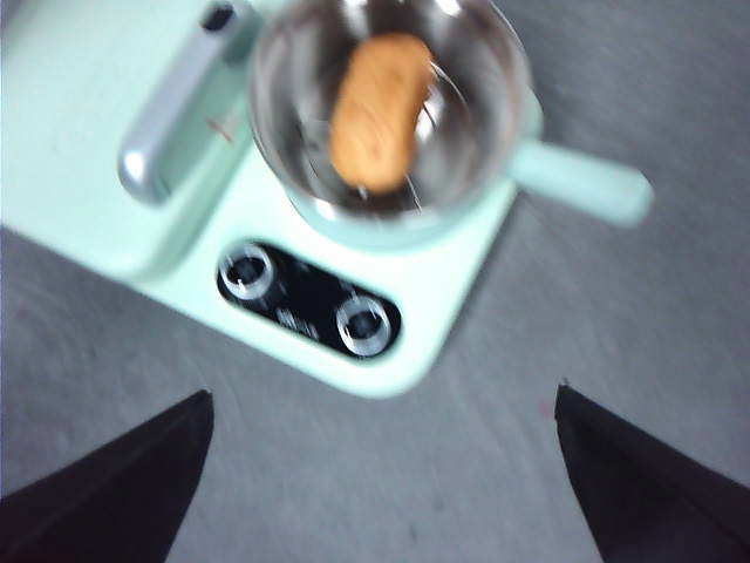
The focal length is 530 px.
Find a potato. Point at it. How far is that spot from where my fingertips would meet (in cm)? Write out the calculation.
Where the fingertips would meet: pixel (388, 406), depth ≈ 12.3 cm
Potato: pixel (375, 109), depth ≈ 28.7 cm
Ahead = object depth - fingertip depth = 28.7 - 12.3 = 16.4 cm
Right of the fingertips ≈ -0.6 cm
Down from the fingertips ≈ -12.2 cm
Total distance = √(ahead² + right² + down²) = √(16.4² + (-0.6)² + (-12.2)²) = 20.4 cm
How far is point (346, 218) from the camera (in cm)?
28.6
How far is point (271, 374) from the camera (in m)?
0.404
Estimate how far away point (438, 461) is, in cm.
39.3
